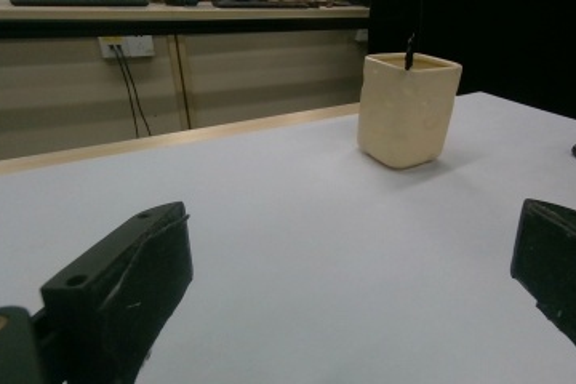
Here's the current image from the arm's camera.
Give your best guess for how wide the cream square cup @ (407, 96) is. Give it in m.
I'd put it at 0.098 m.
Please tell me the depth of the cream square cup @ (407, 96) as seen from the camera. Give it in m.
Estimated at 0.336 m.
